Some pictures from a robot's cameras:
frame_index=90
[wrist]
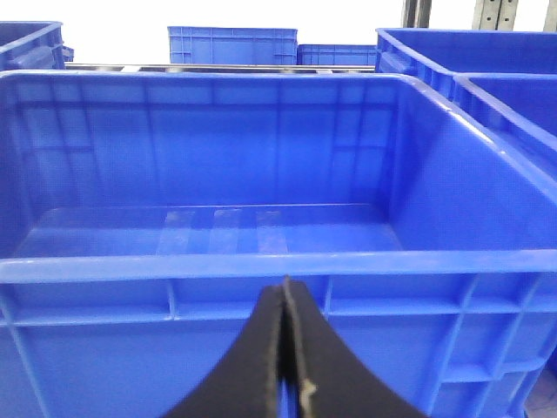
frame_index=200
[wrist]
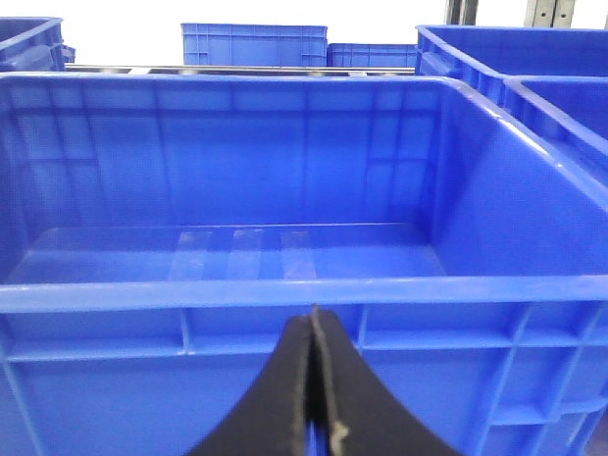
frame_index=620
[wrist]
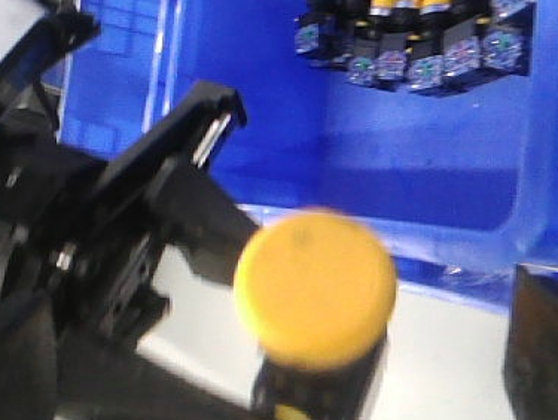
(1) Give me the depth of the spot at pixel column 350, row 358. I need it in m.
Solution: 0.174m
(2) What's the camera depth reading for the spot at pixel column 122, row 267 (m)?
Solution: 0.238m
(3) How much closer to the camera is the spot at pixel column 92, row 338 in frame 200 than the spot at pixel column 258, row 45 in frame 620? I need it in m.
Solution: 0.477m
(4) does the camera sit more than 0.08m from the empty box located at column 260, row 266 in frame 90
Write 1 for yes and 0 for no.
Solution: 1
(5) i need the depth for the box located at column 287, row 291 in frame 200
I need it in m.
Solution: 0.187m
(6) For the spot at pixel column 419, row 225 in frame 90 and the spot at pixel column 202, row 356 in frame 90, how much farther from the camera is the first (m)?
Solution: 0.209m
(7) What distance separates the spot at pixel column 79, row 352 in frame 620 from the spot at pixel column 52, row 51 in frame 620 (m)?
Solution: 0.088m
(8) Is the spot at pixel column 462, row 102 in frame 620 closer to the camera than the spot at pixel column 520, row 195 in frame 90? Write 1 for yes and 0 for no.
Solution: 0
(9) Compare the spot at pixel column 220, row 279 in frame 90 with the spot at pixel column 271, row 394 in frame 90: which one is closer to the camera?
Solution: the spot at pixel column 271, row 394 in frame 90
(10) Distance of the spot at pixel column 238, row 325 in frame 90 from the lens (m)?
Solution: 0.203m
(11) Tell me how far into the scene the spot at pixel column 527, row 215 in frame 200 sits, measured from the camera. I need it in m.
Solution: 0.325m
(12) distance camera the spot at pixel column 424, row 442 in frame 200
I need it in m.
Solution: 0.066m
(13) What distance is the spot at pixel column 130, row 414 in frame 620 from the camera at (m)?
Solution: 0.206m
